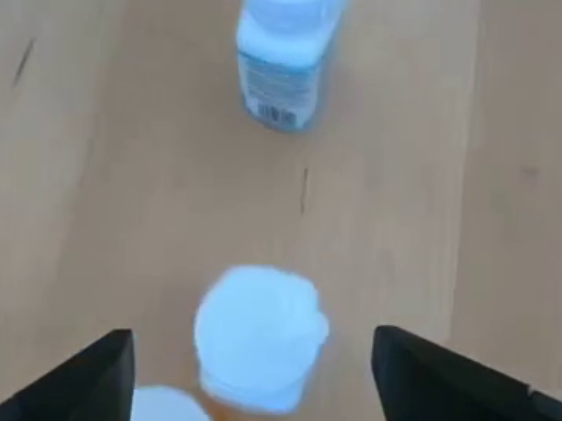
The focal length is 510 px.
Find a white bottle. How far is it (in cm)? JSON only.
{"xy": [288, 21], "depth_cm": 18.7}
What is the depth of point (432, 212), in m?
0.239
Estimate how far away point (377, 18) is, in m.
0.265
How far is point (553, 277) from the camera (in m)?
0.226
